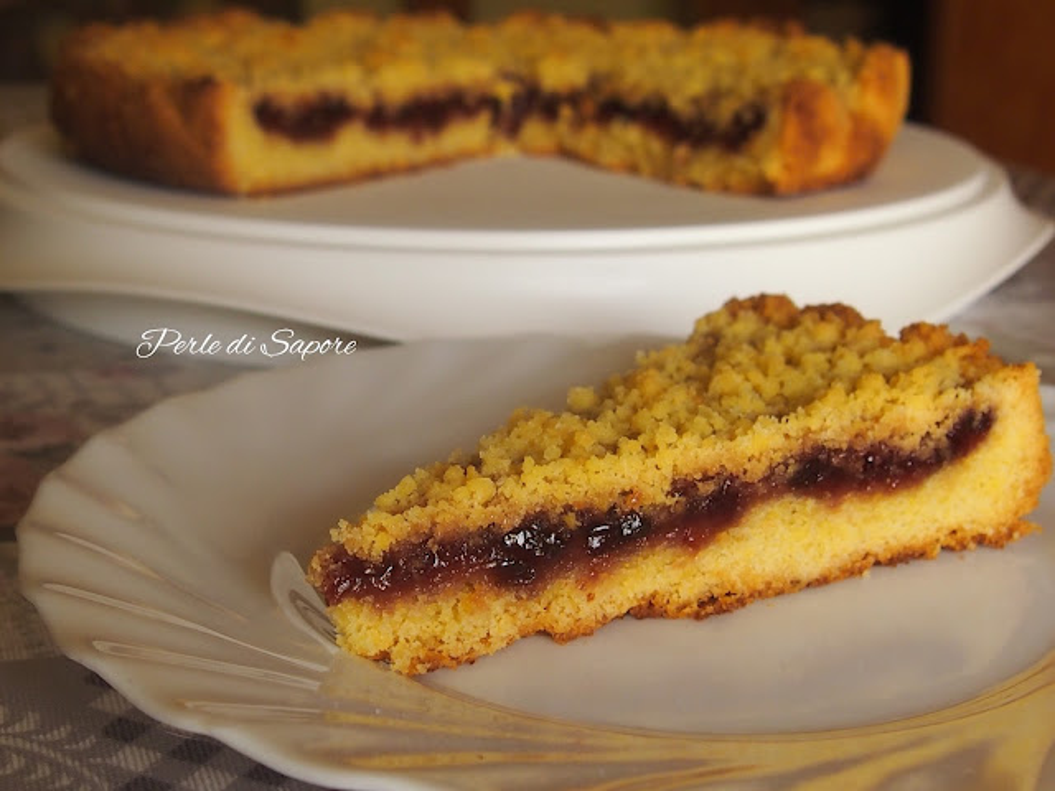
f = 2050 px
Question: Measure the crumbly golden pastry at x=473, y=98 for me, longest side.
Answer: 0.218 metres

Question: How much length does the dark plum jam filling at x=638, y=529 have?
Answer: 0.112 metres

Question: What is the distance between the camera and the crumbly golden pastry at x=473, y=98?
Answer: 0.553 metres

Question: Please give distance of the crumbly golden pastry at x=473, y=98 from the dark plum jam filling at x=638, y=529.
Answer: 0.237 metres

